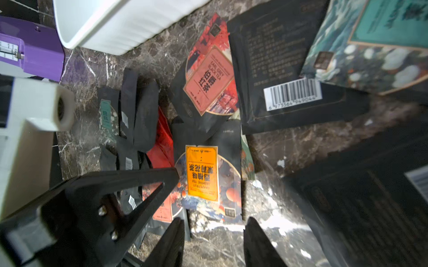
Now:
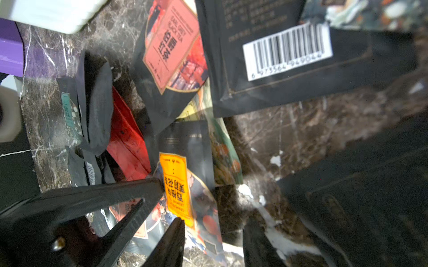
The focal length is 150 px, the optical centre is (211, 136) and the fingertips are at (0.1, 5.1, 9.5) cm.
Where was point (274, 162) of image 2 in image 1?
[280, 164]
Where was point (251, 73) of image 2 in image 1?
[269, 106]
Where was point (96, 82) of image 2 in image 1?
[143, 96]
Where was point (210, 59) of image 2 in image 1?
[240, 95]
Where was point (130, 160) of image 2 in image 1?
[160, 158]
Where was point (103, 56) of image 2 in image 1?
[145, 75]
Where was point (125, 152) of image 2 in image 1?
[158, 152]
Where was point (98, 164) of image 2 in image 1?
[138, 159]
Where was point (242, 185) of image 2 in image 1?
[255, 180]
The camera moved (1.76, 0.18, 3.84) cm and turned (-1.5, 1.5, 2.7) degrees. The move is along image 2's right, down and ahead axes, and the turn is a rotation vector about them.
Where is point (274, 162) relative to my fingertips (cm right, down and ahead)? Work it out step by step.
Same point in image 1: (280, 164)
Lens distortion: small
Corrected for the turn = (280, 164) rotated by (1.5, -1.5, -2.7) degrees = (276, 157)
Parallax in y = 157 - 162 = -5 px, too small to triangulate
Estimated depth ≈ 8.3 cm
Right of the camera = (x - centre x) × depth / focal length = (274 - 211) × 8.3 / 150 = 3.5 cm
Down from the camera = (y - centre y) × depth / focal length = (162 - 136) × 8.3 / 150 = 1.4 cm
Offset = (right, down, depth) - fingertips = (3.5, 1.4, 8.3) - (0.1, 5.1, 9.5) = (3.4, -3.7, -1.2) cm
Between the fingers? no
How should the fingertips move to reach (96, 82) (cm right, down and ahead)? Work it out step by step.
Same point in image 1: (143, 96)
Lens distortion: small
Corrected for the turn = (143, 96) rotated by (1.5, -1.5, -2.7) degrees = (136, 95)
Parallax in x = 136 - 96 = 40 px
Pixels from centre = 136 - 211 = -75 px
Depth = (focal length × move right - pixels from centre × move ahead) / parallax = (150 × 1.76 - (-75) × 3.84) / 40 = (264 - (-288)) / 40 = 552 / 40 = 13.8 cm
Right of the camera ≈ -10.6 cm
Down from the camera ≈ -4.6 cm
Offset = (right, down, depth) - fingertips = (-10.6, -4.6, 13.8) - (0.1, 5.1, 9.5) = (-10.7, -9.7, 4.3) cm
Between the fingers? no
